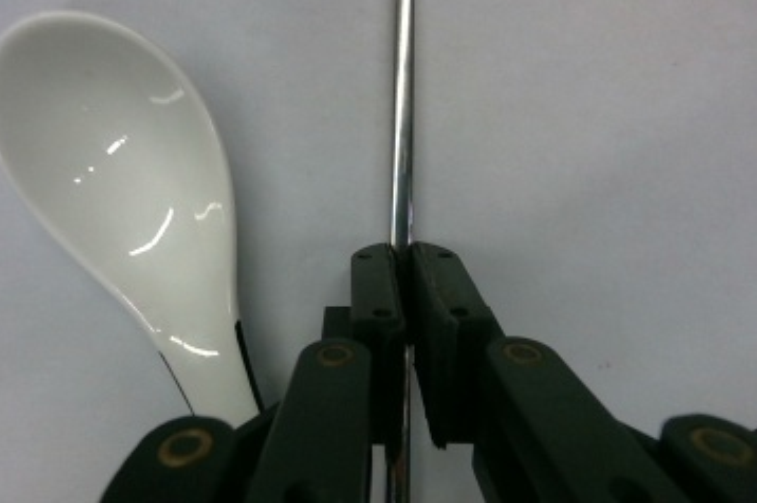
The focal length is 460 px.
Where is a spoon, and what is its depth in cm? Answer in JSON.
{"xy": [115, 187], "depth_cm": 10.7}
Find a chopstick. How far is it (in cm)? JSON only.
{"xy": [402, 123], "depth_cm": 10.6}
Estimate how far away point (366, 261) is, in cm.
9.3
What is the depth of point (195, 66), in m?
0.104
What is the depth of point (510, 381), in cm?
5.8
